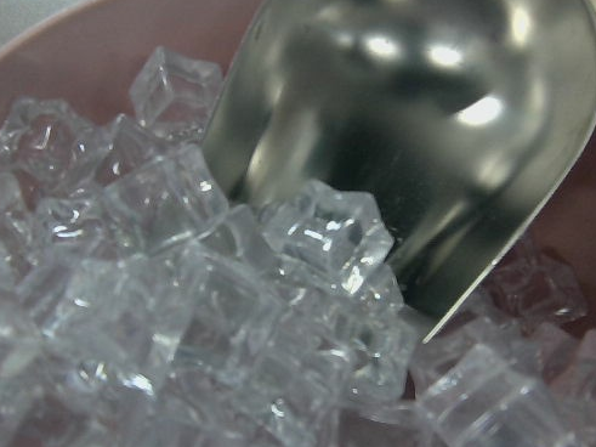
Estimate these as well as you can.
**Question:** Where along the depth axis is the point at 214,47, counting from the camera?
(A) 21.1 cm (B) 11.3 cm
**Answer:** A

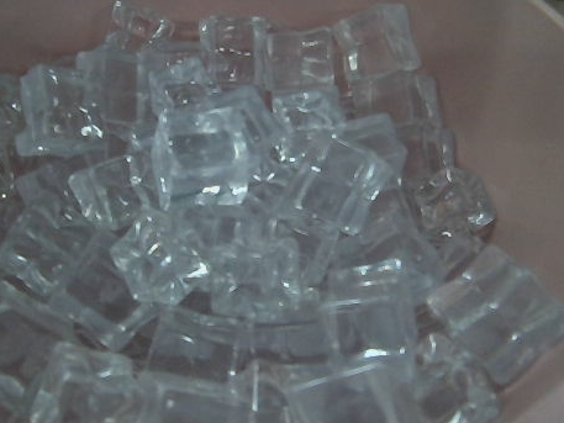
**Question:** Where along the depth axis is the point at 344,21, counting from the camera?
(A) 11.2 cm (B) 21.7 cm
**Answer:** B

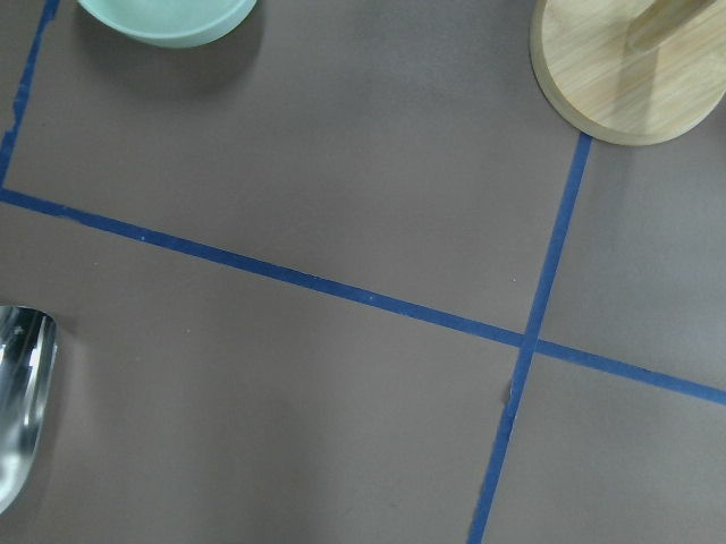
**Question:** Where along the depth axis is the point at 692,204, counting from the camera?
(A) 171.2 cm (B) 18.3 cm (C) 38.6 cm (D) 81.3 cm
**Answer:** C

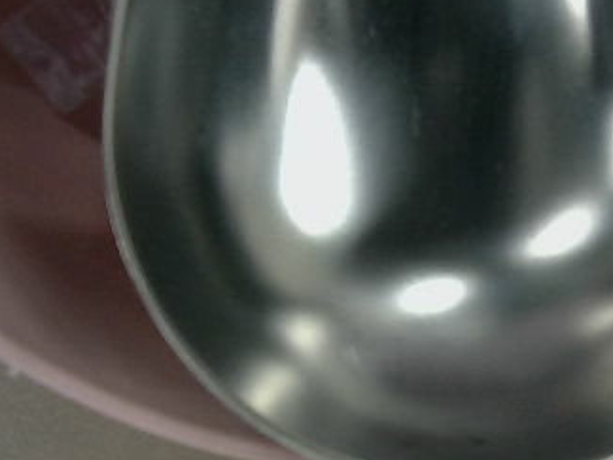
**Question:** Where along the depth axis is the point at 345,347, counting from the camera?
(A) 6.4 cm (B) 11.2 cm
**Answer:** B

